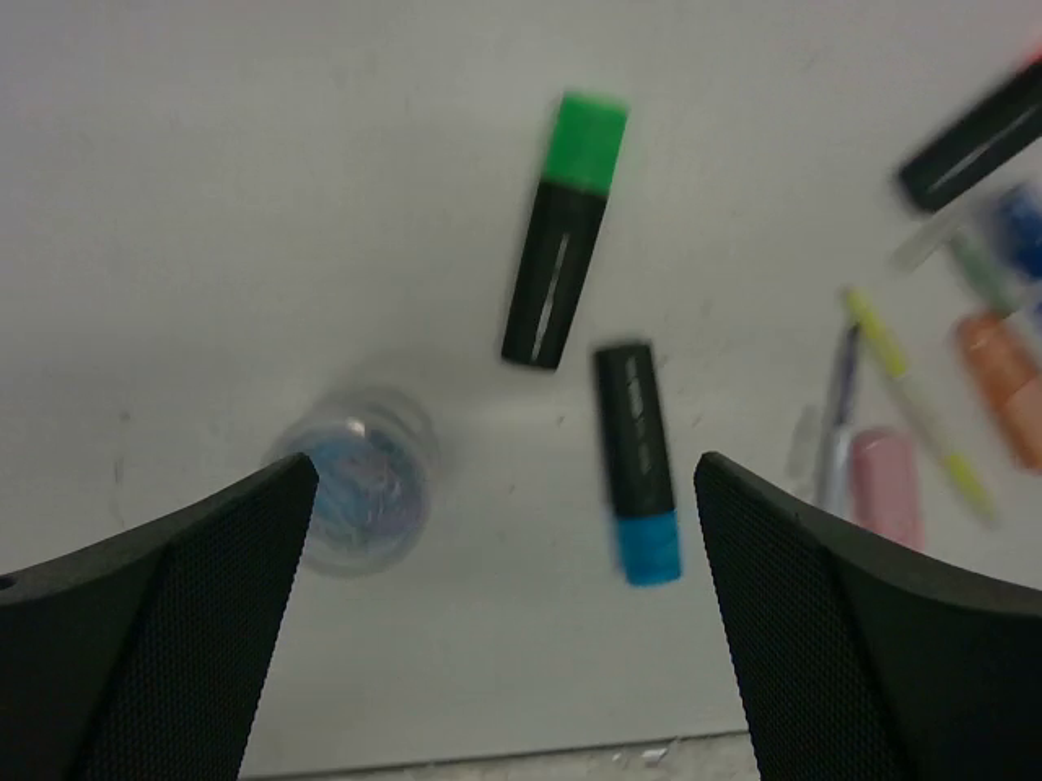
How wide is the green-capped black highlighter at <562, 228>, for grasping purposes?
0.026m
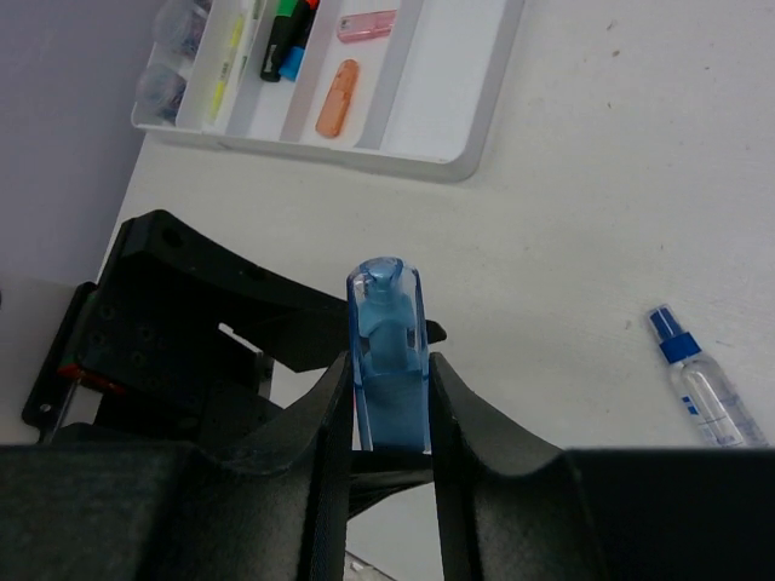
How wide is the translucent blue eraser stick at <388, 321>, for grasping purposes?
0.022m
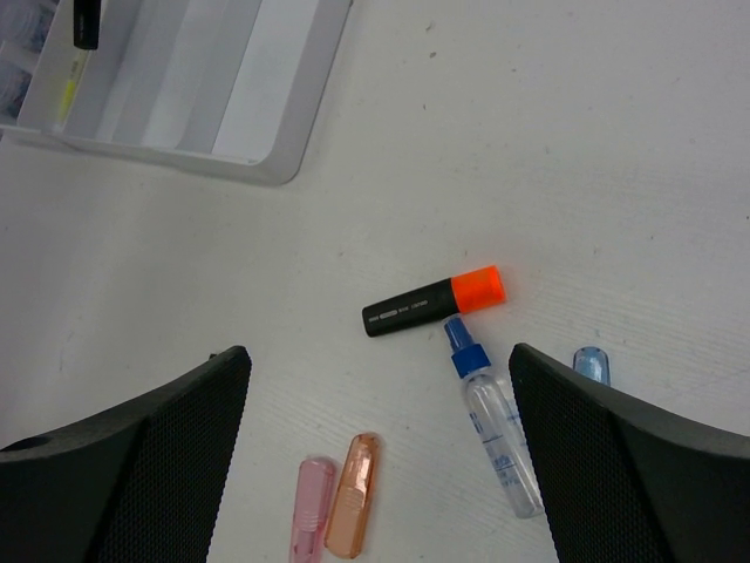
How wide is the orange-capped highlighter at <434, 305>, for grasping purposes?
0.027m
